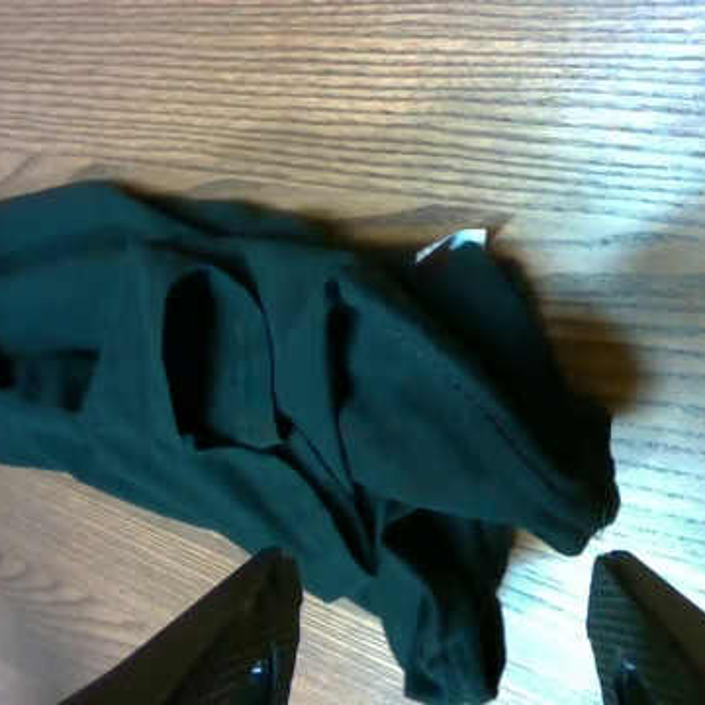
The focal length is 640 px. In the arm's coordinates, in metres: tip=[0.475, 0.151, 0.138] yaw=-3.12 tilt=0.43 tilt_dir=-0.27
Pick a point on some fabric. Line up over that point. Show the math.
Fabric: pixel (298, 388)
Going straight down, the gripper lands at: (611, 335)
Error right in the picture ≈ -0.094 m
Error up in the picture ≈ -0.017 m
Picture right, in the arm's axes = (cos(yaw), sin(yaw)) = (cos(-3.12), sin(-3.12)) = (-1.000, -0.022)
Picture up, in the arm's axes = (-sin(yaw), cos(yaw)) = (0.022, -1.000)
Move = error right × picture right + error up × picture up = -0.094 × (-1.000, -0.022) + (-0.017) × (0.022, -1.000) = (0.094, 0.019) m
Target = tip + move = (0.475, 0.151) + (0.094, 0.019) = (0.569, 0.170) m
Length of the move = √(0.094² + 0.019²) = 0.096 m
Lined up already (within 0.02 m)? 0.096 ≥ 0.02, so no
